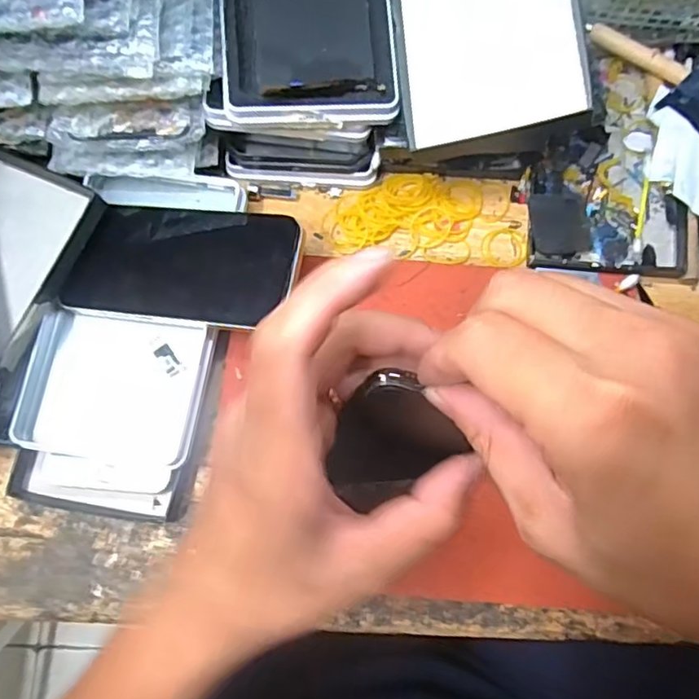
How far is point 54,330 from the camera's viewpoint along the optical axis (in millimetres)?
375

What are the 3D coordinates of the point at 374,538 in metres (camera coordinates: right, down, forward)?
(0.010, 0.069, 0.210)

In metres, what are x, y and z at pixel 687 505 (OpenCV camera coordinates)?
(0.085, 0.039, 0.139)

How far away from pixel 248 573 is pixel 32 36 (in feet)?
0.95

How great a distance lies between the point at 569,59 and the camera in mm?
327

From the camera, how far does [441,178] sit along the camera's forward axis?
1.307 ft

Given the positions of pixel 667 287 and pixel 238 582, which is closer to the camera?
pixel 238 582

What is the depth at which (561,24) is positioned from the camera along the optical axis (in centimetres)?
33.3

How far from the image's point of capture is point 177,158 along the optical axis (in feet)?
1.24

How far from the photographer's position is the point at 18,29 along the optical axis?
30.4cm

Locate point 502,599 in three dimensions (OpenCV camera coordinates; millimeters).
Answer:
(89, 144, 323)

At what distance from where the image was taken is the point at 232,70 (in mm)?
344

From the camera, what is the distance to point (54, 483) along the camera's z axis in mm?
360

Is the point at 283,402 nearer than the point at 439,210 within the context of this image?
Yes

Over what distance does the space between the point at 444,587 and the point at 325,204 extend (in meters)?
0.26

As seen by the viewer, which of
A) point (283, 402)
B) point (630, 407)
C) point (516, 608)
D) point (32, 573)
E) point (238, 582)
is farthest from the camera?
point (32, 573)

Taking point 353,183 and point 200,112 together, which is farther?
point 353,183

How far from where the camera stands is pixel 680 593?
148 millimetres

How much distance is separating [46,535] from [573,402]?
0.34 m

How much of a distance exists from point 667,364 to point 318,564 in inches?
5.22

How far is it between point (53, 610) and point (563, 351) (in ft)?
1.09

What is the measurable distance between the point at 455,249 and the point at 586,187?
9.6cm

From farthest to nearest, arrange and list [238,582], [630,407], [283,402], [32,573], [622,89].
[622,89], [32,573], [238,582], [283,402], [630,407]
